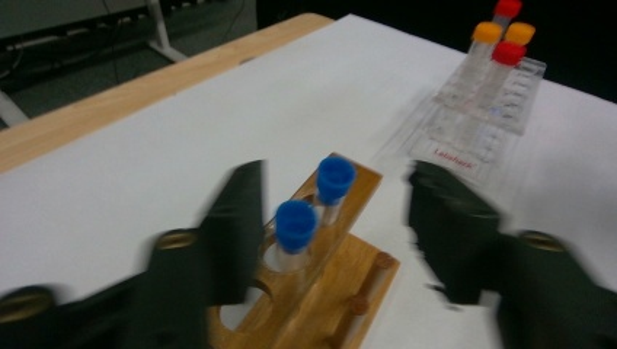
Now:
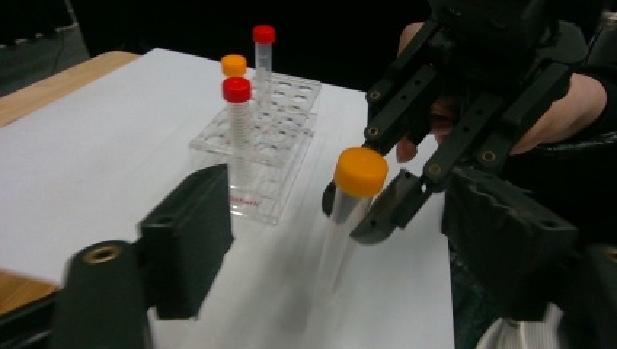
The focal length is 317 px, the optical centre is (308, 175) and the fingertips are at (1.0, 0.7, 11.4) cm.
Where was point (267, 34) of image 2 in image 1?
[512, 7]
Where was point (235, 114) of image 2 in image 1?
[495, 76]
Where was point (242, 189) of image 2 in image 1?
[461, 149]
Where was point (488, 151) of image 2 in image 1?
out of view
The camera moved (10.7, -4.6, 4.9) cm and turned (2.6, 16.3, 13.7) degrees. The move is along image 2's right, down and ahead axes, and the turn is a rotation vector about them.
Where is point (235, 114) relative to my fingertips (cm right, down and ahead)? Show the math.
In image 1: (495, 76)
Lens distortion: small
Without the rotation = (495, 76) rotated by (-2.6, -16.3, -13.7) degrees = (365, 74)
Parallax in x = 365 - 235 = 130 px
Pixels from centre = 365 - 308 = 57 px
Depth = (focal length · move right - pixels from centre · move ahead) / parallax = (317 · 10.7 - 57 · 4.9) / 130 = (3391.9 - 279.3) / 130 = 3112.6 / 130 = 23.9 cm
Right of the camera = (x - centre x) · depth / focal length = (235 - 308) · 23.9 / 317 = -5.5 cm
Down from the camera = (y - centre y) · depth / focal length = (114 - 175) · 23.9 / 317 = -4.6 cm
From the fingertips = (right, down, depth) - fingertips = (-5.5, -4.6, 23.9) - (1.0, 0.7, 11.4) = (-6.5, -5.3, 12.5) cm
If I closed now, would that point be between the fingertips? no
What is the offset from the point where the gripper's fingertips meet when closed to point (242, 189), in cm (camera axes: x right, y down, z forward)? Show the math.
In image 1: (461, 149)
Lens distortion: small
Without the rotation = (461, 149) rotated by (-2.6, -16.3, -13.7) degrees = (354, 143)
Parallax in x = 354 - 242 = 112 px
Pixels from centre = 354 - 308 = 46 px
Depth = (focal length · move right - pixels from centre · move ahead) / parallax = (317 · 10.7 - 46 · 4.9) / 112 = (3391.9 - 225.4) / 112 = 3166.5 / 112 = 28.3 cm
Right of the camera = (x - centre x) · depth / focal length = (242 - 308) · 28.3 / 317 = -5.9 cm
Down from the camera = (y - centre y) · depth / focal length = (189 - 175) · 28.3 / 317 = 1.2 cm
From the fingertips = (right, down, depth) - fingertips = (-5.9, 1.2, 28.3) - (1.0, 0.7, 11.4) = (-6.9, 0.5, 16.9) cm
If I closed now, would that point be between the fingertips? no
